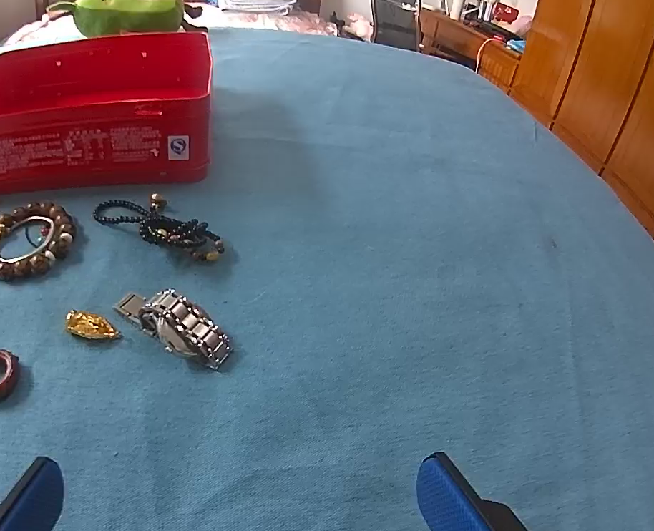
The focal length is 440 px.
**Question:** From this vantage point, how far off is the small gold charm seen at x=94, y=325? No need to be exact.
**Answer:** About 20 cm

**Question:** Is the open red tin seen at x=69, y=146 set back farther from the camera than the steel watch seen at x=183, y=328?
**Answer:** Yes

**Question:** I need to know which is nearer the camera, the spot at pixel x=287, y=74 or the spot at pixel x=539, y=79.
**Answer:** The spot at pixel x=287, y=74

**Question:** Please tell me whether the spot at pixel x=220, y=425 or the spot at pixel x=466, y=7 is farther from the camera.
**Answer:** The spot at pixel x=466, y=7

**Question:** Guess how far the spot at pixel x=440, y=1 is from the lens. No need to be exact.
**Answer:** About 269 cm

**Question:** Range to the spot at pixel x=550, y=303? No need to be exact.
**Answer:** About 31 cm

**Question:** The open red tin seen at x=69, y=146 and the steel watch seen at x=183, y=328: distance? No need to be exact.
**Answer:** About 18 cm

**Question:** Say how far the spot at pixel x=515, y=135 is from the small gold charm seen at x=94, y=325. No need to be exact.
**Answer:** About 61 cm

